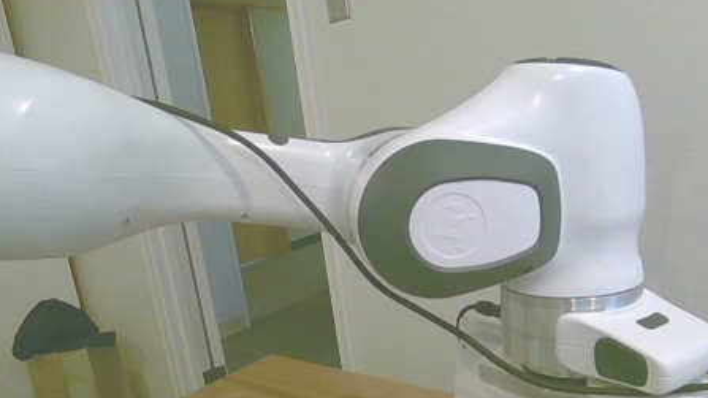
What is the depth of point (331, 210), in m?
0.43
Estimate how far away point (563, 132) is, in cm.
32.8
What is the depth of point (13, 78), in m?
0.29
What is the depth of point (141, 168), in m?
0.35
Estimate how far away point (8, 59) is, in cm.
30.1
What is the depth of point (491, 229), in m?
0.32
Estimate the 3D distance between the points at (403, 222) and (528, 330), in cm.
11.0
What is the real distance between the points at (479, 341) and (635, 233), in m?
0.14
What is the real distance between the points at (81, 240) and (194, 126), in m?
0.11
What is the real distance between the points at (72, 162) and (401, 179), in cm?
16.2
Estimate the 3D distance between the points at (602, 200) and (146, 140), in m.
0.26
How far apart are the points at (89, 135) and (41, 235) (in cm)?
5.5
